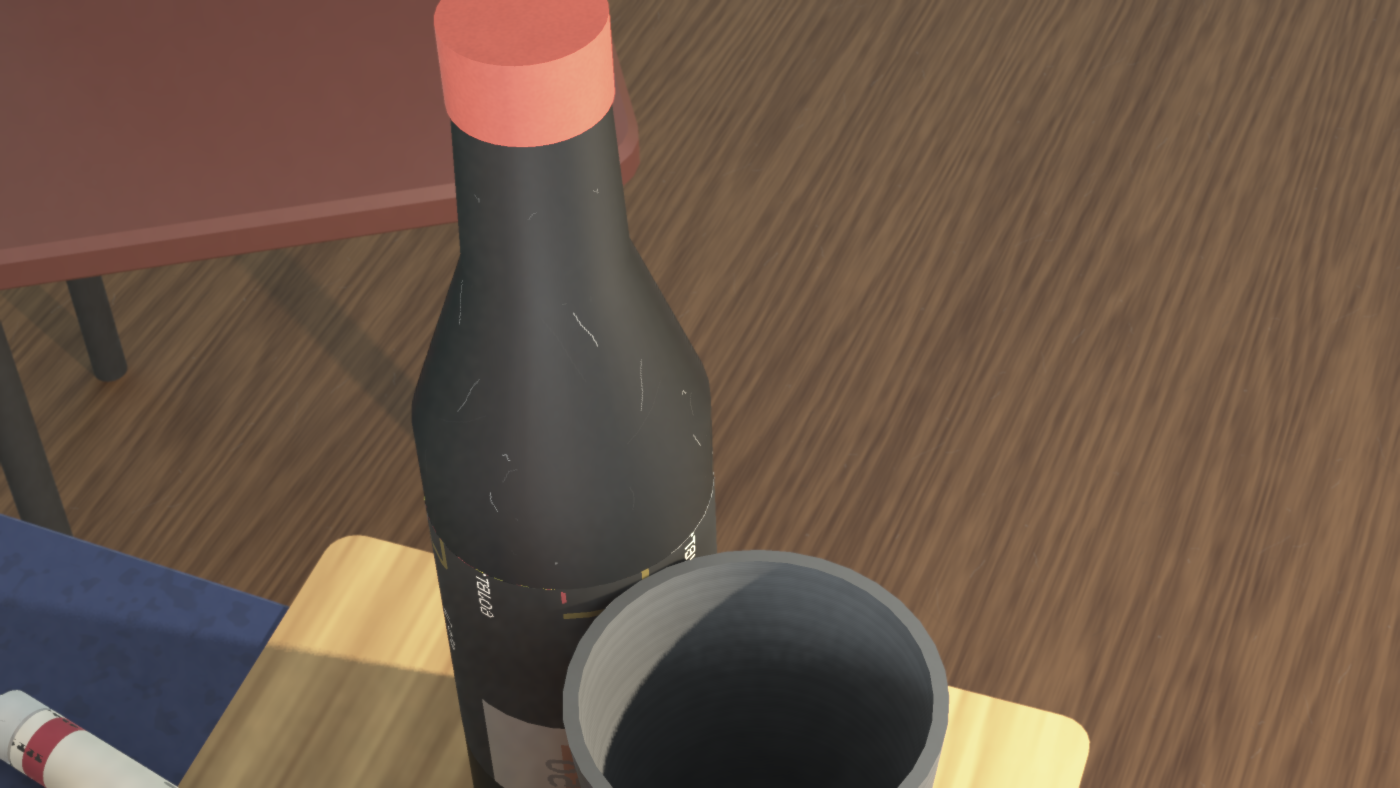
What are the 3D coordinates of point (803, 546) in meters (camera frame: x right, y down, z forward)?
(0.080, 0.117, 1.726)

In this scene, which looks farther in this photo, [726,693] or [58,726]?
[58,726]

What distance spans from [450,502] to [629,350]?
0.163 feet

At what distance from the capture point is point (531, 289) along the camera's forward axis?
16.03 inches

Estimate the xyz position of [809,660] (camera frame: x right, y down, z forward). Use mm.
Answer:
(23, 55, 464)

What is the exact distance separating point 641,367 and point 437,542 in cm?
6.5

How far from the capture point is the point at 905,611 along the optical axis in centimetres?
43.9

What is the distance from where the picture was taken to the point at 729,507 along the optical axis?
1757mm

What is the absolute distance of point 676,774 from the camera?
1.578 feet

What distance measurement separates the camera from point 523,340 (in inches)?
16.27

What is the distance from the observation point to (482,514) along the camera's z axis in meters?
0.434

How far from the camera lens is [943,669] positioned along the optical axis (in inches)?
16.88

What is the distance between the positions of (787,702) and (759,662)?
0.013m

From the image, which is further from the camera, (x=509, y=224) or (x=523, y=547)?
(x=523, y=547)

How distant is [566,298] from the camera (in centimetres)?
40.9

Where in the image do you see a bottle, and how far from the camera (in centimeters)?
(547, 382), 41.6 centimeters

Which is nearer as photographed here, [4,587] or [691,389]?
[691,389]

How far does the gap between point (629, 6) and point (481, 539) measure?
72.98 inches
